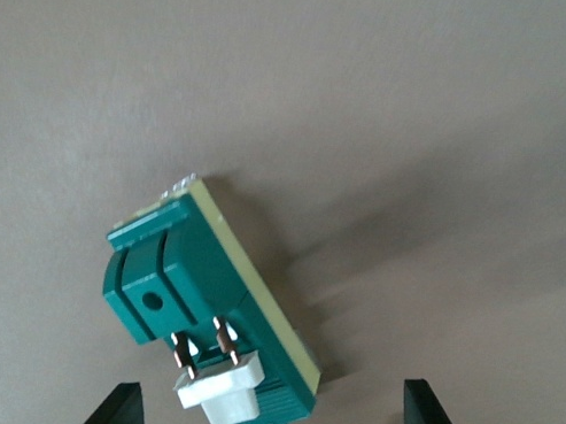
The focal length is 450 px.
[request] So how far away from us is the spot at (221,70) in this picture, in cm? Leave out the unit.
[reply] 18.4
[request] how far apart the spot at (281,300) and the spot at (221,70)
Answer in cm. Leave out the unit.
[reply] 11.0
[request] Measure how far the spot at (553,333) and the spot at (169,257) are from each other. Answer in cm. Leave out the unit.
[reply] 17.4
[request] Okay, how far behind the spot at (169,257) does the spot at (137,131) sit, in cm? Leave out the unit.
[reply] 3.0
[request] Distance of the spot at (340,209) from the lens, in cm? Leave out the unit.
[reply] 19.5
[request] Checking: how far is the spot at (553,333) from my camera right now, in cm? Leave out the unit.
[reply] 19.5
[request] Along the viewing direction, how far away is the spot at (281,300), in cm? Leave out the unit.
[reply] 21.8
